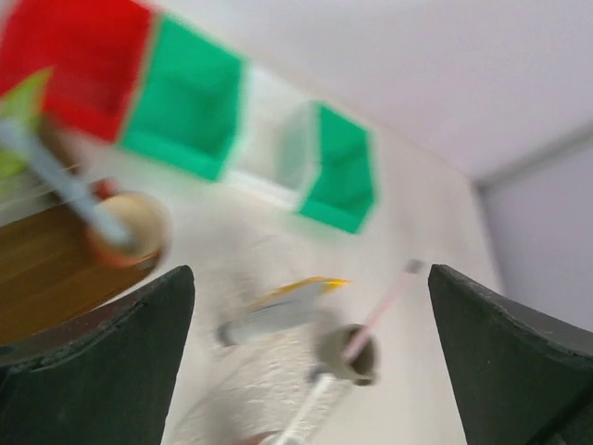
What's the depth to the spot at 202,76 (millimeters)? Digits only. 563
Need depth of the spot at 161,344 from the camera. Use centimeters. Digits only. 11.7
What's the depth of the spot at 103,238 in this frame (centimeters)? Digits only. 34.3
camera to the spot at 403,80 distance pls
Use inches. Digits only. 30.8
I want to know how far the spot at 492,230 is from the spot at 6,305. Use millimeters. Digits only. 1012
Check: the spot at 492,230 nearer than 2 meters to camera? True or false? true
